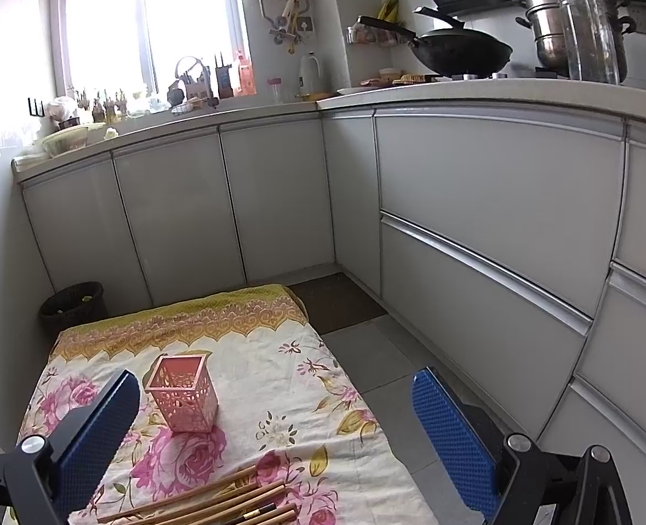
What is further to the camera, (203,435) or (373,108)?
(373,108)

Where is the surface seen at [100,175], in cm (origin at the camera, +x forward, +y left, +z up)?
(100.4, 79.3, 33.3)

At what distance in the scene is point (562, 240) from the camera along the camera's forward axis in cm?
48.4

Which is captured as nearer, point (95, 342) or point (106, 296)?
point (95, 342)

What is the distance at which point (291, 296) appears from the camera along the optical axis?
2.782 feet

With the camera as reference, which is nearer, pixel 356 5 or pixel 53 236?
pixel 53 236

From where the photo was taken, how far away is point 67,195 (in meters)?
0.97

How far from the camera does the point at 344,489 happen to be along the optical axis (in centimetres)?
35.1

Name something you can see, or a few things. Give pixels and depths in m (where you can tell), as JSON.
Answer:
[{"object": "black wastebasket", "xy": [73, 304]}, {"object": "pink perforated square holder", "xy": [185, 392], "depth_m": 0.407}]

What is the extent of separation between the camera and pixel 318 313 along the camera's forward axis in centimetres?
131.9

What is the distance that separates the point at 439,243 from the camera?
2.735 ft

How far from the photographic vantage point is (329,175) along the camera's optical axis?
1.36 metres

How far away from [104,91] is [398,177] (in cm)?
155.4

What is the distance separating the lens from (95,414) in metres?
0.07

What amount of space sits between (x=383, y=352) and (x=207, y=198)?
2.755 ft

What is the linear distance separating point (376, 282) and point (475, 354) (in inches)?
19.76

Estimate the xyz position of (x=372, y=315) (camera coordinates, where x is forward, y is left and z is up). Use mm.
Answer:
(1271, -190, -199)

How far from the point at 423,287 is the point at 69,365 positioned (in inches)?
37.00
